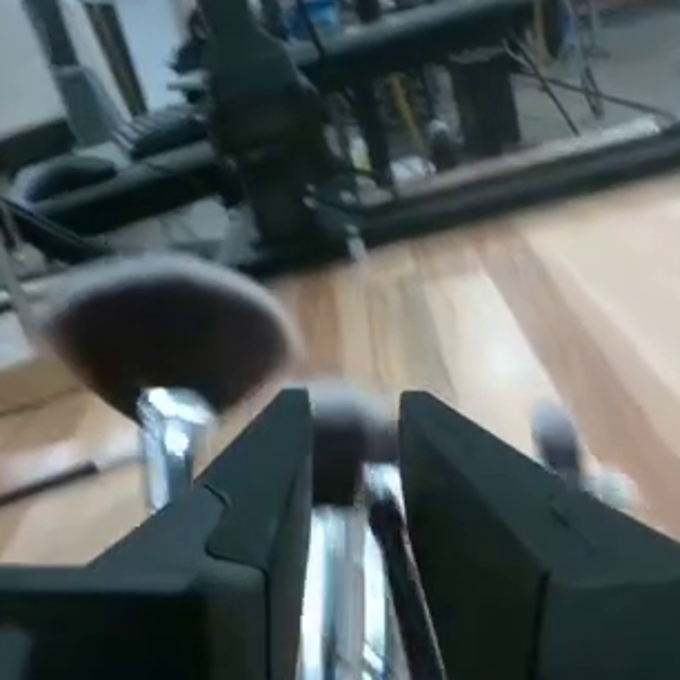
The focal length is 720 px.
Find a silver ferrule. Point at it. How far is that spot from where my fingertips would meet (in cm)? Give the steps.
Where the fingertips would meet: at (355, 413), depth ≈ 10.9 cm
Silver ferrule: at (176, 412), depth ≈ 18.7 cm
Ahead = object depth − fingertip depth = 18.7 − 10.9 = 7.8 cm
Right of the fingertips ≈ -3.9 cm
Down from the fingertips ≈ 1.3 cm
Total distance = √(ahead² + right² + down²) = √(7.8² + (-3.9)² + 1.3²) = 8.8 cm
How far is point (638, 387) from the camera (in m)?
0.311
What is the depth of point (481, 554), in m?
0.072
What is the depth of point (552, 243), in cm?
49.1
